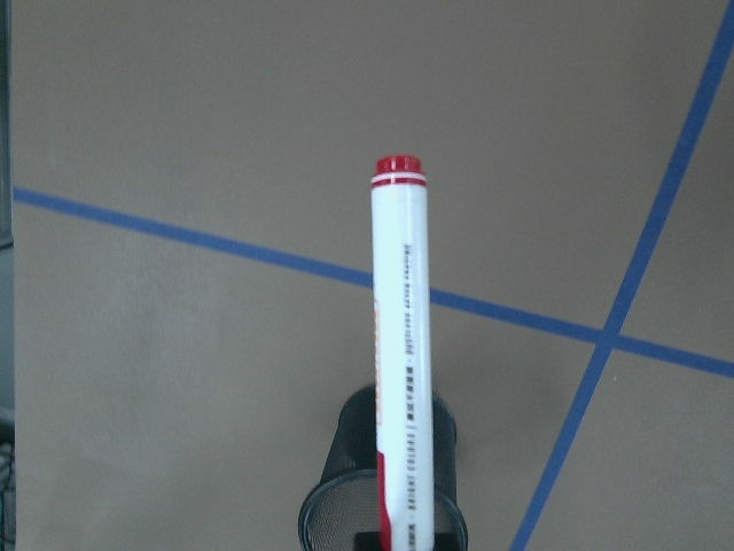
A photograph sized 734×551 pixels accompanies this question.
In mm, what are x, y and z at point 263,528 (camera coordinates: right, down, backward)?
(-81, 197, -417)

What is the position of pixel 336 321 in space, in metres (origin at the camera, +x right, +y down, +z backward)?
(-0.020, 0.030, -0.355)

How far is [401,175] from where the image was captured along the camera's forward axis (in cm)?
12.8

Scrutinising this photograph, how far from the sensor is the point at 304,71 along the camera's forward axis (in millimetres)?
309

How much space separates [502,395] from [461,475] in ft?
0.23

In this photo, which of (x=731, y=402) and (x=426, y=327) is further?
(x=731, y=402)

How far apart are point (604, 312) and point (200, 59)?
28.8cm

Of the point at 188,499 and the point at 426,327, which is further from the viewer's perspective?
the point at 188,499

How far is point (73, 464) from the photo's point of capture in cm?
42.3

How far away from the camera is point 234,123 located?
0.32m

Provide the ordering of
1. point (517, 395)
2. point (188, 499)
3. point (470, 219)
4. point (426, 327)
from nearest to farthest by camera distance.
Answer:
point (426, 327), point (470, 219), point (517, 395), point (188, 499)

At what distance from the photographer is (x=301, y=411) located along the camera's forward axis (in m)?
0.38

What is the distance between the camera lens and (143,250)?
0.36 m

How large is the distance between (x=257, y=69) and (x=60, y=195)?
162 millimetres

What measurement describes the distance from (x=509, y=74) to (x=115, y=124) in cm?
24.1

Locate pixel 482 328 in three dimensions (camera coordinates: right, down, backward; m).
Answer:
(0.074, 0.033, -0.342)

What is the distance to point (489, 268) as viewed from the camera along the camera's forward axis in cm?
32.9

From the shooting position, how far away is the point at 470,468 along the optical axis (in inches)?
14.80

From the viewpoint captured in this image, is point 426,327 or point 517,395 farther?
point 517,395

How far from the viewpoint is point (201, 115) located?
12.82 inches

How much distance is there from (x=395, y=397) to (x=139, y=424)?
13.27 inches

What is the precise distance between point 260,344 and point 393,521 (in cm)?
25.3

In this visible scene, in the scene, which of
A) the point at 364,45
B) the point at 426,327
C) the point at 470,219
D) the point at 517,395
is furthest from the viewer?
the point at 517,395
